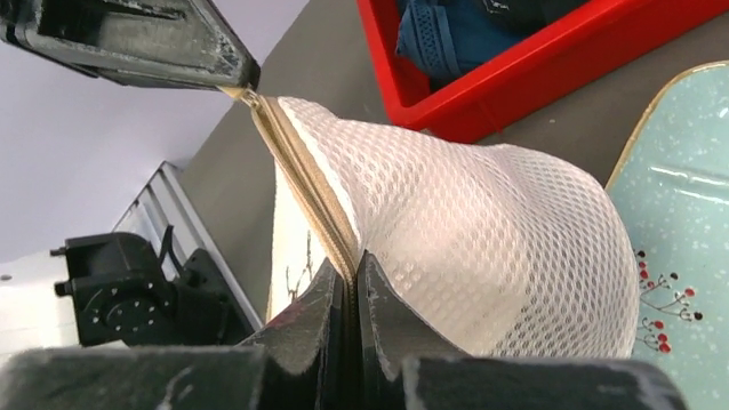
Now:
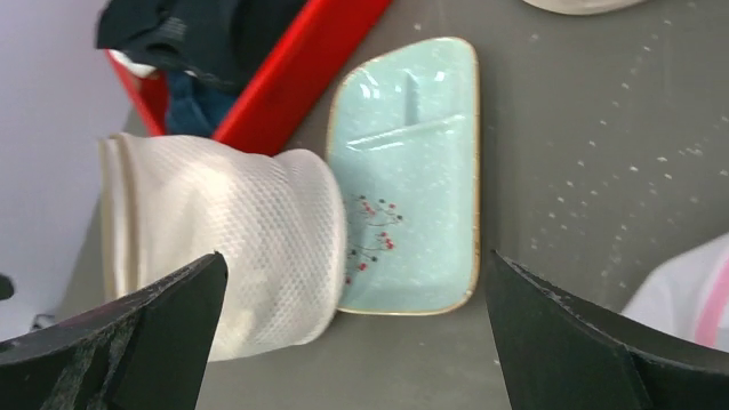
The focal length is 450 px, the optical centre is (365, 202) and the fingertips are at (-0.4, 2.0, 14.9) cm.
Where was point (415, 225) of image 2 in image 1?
[721, 342]
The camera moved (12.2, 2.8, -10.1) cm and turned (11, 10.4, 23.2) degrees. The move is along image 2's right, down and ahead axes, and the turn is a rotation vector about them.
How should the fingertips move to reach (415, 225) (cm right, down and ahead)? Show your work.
Same point in image 1: (721, 342)
Lens distortion: small
Corrected for the turn = (721, 342) rotated by (-11, -10.4, -23.2) degrees = (657, 287)
Disparity in x = 657 − 415 = 242 px
Pixels from centre = 657 − 365 = 292 px
Depth = (focal length × move right − pixels from centre × move ahead) / disparity = (450 × 12.2 − 292 × (-10.1)) / 242 = (5490 − (-2949.2)) / 242 = 8439.2 / 242 = 34.9 cm
Right of the camera = (x − centre x) × depth / focal length = (415 − 365) × 34.9 / 450 = 3.9 cm
Down from the camera = (y − centre y) × depth / focal length = (225 − 202) × 34.9 / 450 = 1.8 cm
From the fingertips = (right, down, depth) − fingertips = (3.9, 1.8, 34.9) − (-0.4, 2.0, 14.9) = (4.3, -0.2, 20.0) cm
Is that point where the fingertips would close? no
